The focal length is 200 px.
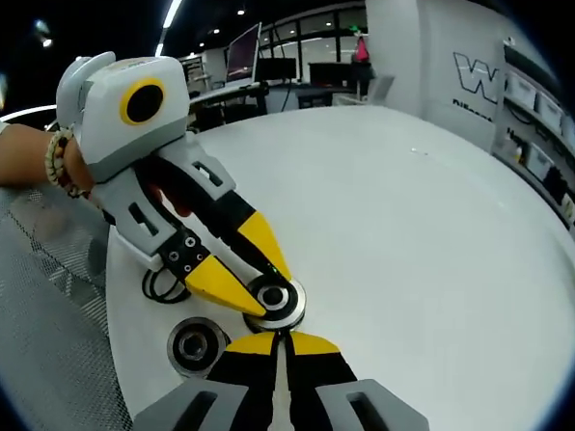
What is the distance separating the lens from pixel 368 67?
174.4 cm

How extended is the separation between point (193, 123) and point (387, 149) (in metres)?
4.05

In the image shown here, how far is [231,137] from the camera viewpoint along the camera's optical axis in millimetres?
443

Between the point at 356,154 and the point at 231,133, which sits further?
the point at 231,133

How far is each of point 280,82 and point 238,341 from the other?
114.21 inches

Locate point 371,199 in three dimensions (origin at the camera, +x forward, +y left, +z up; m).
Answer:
(0.232, -0.102, 0.021)

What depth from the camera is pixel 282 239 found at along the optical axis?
185mm

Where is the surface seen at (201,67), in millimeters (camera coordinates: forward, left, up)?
(3768, 2097, 3776)

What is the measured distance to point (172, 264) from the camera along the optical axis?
0.290ft

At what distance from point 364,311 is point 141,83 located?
0.19 meters

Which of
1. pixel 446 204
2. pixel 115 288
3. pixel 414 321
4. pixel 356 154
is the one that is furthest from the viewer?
pixel 356 154

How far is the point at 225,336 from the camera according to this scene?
0.340ft

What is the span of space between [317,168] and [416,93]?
2.12 m

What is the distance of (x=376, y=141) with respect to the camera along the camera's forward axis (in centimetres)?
40.5

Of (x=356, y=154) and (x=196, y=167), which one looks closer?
(x=196, y=167)

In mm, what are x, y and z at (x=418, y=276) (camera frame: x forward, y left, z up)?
(145, -114, -50)

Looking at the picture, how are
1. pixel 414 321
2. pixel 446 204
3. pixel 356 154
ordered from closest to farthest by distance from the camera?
pixel 414 321 → pixel 446 204 → pixel 356 154

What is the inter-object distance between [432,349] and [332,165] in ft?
0.89

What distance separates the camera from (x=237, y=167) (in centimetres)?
30.8

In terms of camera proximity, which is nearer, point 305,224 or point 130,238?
point 130,238

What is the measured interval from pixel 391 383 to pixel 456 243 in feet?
0.56

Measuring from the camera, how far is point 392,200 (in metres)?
0.23

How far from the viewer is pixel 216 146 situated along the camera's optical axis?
40.2 centimetres
